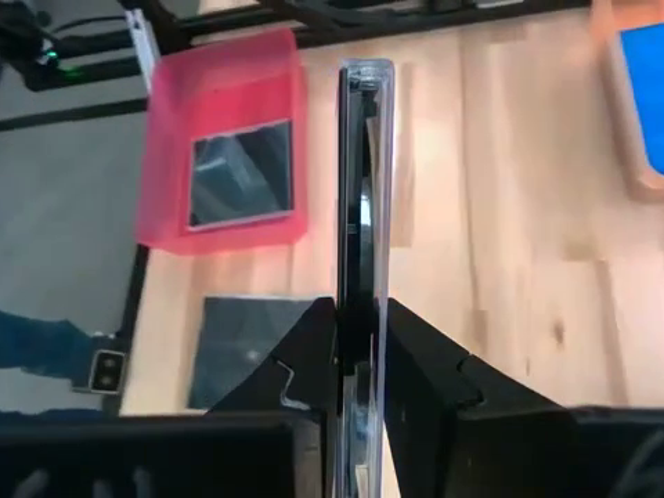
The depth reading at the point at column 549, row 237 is 43.9 cm.
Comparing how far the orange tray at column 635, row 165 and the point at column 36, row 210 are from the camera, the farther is the point at column 36, row 210.
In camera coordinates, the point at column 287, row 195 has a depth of 51.6 cm.
